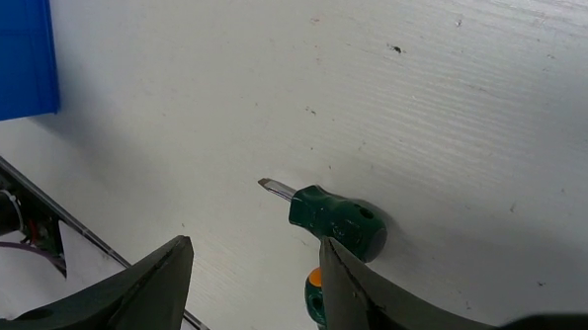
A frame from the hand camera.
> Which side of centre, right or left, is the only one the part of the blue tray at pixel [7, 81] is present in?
left
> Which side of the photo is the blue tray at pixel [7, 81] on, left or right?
left
